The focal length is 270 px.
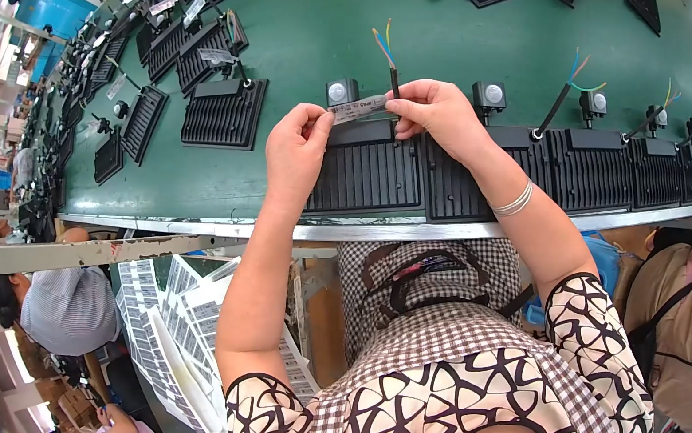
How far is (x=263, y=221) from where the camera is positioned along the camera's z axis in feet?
0.949

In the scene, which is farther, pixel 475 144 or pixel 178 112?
pixel 178 112

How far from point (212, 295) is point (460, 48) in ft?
1.858

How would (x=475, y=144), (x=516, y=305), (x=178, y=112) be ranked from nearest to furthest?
1. (x=475, y=144)
2. (x=516, y=305)
3. (x=178, y=112)

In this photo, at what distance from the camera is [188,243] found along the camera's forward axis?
16.73 inches

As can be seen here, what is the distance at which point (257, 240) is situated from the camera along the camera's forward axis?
289mm

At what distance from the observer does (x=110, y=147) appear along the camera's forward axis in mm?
531

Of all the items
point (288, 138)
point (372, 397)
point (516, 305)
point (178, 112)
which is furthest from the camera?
point (178, 112)

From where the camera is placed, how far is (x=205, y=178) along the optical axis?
449 mm

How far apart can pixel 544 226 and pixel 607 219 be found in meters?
0.193

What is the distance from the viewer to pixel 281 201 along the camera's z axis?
281 millimetres

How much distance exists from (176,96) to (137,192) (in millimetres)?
250

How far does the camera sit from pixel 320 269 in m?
0.627

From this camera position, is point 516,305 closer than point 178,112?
Yes

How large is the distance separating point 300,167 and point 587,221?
1.329ft

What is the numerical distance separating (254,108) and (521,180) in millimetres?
405

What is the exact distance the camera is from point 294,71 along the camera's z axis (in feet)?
1.347

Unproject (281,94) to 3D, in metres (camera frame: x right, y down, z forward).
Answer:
(-0.109, -0.202, 0.416)

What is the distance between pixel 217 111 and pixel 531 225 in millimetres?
509

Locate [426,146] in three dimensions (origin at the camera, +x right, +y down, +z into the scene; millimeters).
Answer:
(107, -92, 343)

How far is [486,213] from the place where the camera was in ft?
1.060

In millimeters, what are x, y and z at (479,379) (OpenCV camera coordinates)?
(114, 144, 185)

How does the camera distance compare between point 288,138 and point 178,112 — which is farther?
point 178,112
